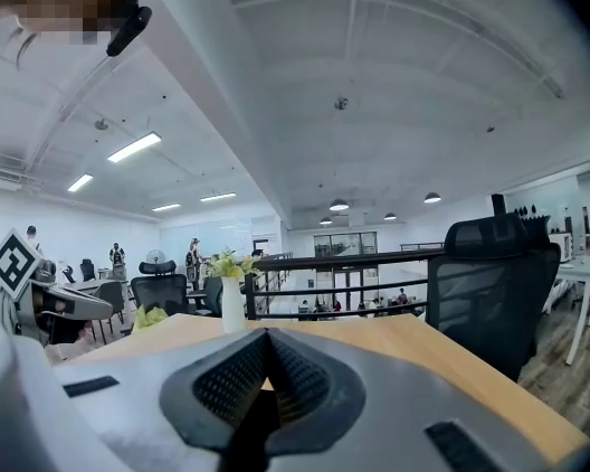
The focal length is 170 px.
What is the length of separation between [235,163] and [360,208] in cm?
462.8

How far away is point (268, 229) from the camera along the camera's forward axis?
17.440ft

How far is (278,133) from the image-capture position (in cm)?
298.0

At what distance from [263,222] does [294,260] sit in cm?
437.3

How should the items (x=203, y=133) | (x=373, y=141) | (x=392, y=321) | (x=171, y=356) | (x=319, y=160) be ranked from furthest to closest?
1. (x=319, y=160)
2. (x=373, y=141)
3. (x=203, y=133)
4. (x=392, y=321)
5. (x=171, y=356)

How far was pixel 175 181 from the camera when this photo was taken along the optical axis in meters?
4.109

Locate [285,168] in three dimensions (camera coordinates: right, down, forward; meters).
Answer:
(-0.218, -1.741, 4.180)

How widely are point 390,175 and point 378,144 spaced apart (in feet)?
5.300

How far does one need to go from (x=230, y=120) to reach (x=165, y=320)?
1470 millimetres

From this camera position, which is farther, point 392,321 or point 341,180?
point 341,180

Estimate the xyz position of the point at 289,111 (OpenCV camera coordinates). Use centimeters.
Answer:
(-3.1, -207.1, 246.4)

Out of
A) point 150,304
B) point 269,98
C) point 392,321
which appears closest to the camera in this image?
point 392,321

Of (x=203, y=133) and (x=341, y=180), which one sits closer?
(x=203, y=133)

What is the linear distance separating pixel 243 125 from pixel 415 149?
4153 millimetres

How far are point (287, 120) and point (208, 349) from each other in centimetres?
333.3

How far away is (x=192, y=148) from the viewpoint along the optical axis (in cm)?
307.7

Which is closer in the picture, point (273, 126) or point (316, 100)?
point (316, 100)

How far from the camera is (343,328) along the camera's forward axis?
2.006 feet

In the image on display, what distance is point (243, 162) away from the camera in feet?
6.035

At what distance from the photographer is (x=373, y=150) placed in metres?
3.625

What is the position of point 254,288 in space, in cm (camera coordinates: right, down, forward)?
(-29.6, 38.4, 117.8)

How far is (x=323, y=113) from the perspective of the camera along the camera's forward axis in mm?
2554

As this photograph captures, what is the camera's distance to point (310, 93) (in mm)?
2132
